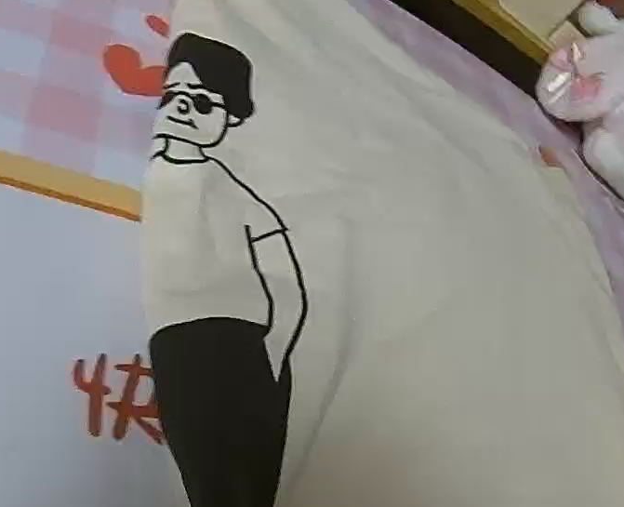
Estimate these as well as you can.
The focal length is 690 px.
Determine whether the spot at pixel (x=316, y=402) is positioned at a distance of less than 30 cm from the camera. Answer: yes
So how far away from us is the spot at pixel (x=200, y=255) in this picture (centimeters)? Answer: It's about 20.6 cm away.
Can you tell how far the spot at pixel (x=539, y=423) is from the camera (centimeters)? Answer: Approximately 25.0 cm.
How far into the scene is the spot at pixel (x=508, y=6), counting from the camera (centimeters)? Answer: Approximately 59.4 cm.
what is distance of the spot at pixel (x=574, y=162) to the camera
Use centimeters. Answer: Its depth is about 56.0 cm.
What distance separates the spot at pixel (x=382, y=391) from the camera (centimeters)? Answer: Around 21.3 cm.
